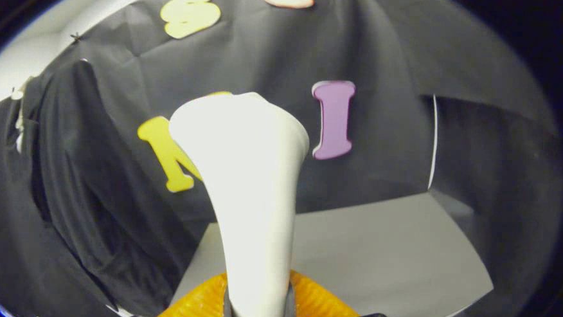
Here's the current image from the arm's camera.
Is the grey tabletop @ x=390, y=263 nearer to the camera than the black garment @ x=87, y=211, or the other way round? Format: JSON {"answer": "black garment"}
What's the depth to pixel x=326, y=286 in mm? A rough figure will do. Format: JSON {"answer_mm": 259}
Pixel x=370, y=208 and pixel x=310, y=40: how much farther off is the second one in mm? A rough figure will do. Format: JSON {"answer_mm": 136}
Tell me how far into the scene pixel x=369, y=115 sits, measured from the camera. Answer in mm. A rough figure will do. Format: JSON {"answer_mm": 701}
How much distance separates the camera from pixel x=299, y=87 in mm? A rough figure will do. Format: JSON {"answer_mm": 627}
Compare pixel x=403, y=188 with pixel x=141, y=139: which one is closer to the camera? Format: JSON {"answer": "pixel x=141, y=139"}
